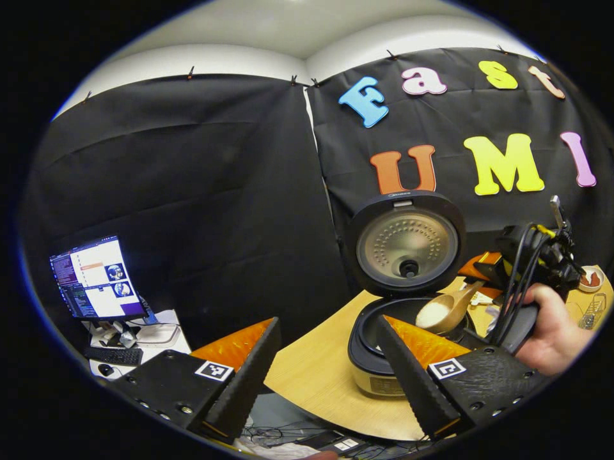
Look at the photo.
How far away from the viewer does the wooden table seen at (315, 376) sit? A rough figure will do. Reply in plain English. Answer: From where the picture was taken, the wooden table seen at (315, 376) is about 37 centimeters away.
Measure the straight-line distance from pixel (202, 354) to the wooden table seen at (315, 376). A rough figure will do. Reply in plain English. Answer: The distance of pixel (202, 354) from the wooden table seen at (315, 376) is about 44 centimeters.
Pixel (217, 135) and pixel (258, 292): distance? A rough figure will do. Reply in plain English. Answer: Pixel (217, 135) and pixel (258, 292) are 83 centimeters apart.
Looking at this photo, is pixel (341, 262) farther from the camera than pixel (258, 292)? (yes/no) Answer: Yes
